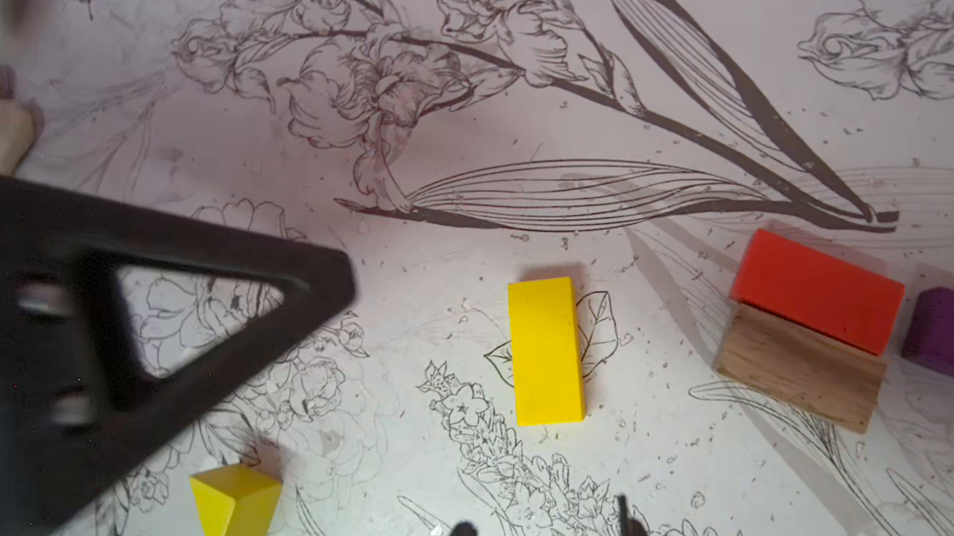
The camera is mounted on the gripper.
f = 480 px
From this photo, how wide is the red block @ 796,282? No need to be exact.

Approximately 30 mm

I'm about to grab the yellow block @ 541,303. How wide is it? No need to be exact.

Approximately 31 mm

What depth would a depth sensor at the camera report for the plain-wood block @ 777,356? No need to be exact.

Approximately 198 mm

How wide should I open the fingers to get around the plain-wood block @ 777,356? No need to be exact.

Approximately 30 mm

